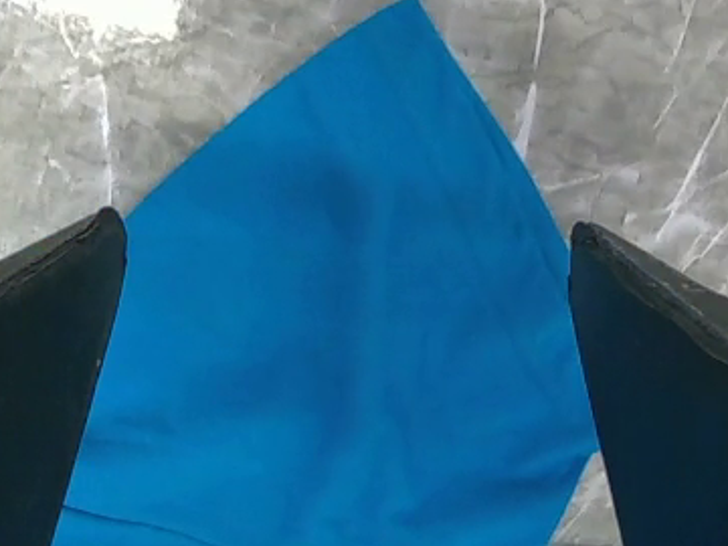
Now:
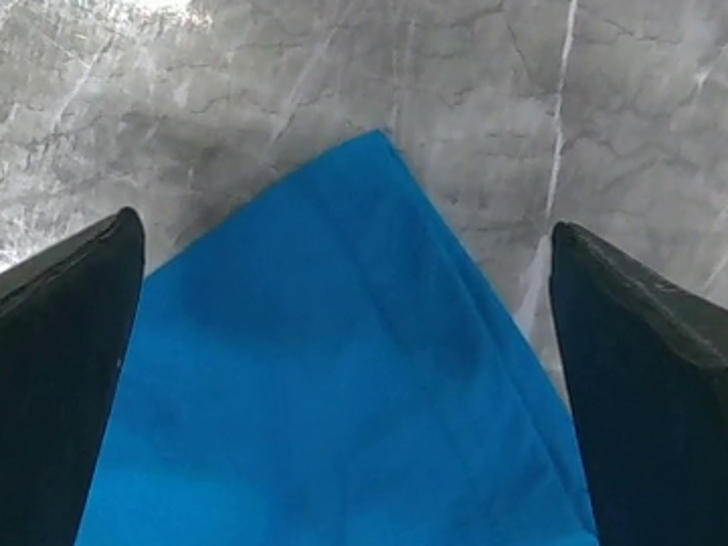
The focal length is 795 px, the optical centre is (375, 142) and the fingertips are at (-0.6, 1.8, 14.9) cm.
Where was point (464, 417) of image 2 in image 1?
[478, 229]
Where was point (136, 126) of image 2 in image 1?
out of view
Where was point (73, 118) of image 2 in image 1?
out of view
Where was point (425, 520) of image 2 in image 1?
[449, 310]
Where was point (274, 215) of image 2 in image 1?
[334, 63]
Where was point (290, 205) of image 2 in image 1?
[346, 56]
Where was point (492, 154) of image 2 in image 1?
[494, 18]
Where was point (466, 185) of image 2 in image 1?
[475, 41]
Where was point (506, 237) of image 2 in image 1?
[505, 83]
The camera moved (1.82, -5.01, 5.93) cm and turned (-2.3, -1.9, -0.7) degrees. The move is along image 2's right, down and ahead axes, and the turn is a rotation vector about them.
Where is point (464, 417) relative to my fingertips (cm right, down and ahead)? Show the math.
Match in image 1: (478, 229)
Lens distortion: small
With the camera's turn undone = (478, 229) rotated by (2.3, 1.9, 0.7) degrees = (504, 199)
Parallax in y = 199 - 417 = -218 px
Pixels from centre = 199 - 142 = 57 px
Depth = (focal length * move down - pixels from centre * move ahead) / parallax = (795 * (-5.01) - 57 * 5.93) / (-218) = (-3982.95 - 338.01) / (-218) = -4320.96 / (-218) = 19.8 cm
Right of the camera = (x - centre x) * depth / focal length = (464 - 375) * 19.8 / 795 = 2.2 cm
Down from the camera = (y - centre y) * depth / focal length = (417 - 142) * 19.8 / 795 = 6.8 cm
From the fingertips = (right, down, depth) - fingertips = (2.2, 6.8, 19.8) - (-0.6, 1.8, 14.9) = (2.8, 5.0, 4.9) cm
Between the fingers? no
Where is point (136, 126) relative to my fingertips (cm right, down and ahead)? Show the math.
Match in image 1: out of view, so can't triangulate
Depth by eye ~ 16.8 cm
Right of the camera = (x - centre x) * depth / focal length = (136 - 375) * 16.8 / 795 = -5.1 cm
Down from the camera = (y - centre y) * depth / focal length = (126 - 142) * 16.8 / 795 = -0.3 cm
From the fingertips = (right, down, depth) - fingertips = (-5.1, -0.3, 16.8) - (-0.6, 1.8, 14.9) = (-4.5, -2.1, 1.9) cm
Between the fingers? no
